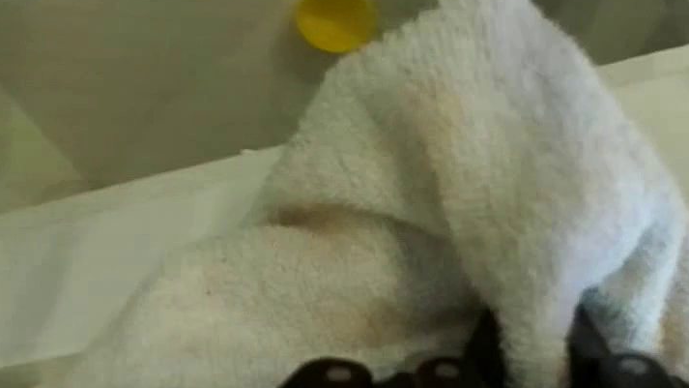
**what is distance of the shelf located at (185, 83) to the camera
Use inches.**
About 24.5 inches.

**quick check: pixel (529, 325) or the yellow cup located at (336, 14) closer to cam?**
Pixel (529, 325).

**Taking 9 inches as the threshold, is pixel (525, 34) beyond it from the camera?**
No.

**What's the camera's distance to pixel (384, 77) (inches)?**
About 6.0 inches.

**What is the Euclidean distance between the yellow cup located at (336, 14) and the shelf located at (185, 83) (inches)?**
About 6.0 inches.

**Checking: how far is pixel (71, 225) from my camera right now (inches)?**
About 10.2 inches.

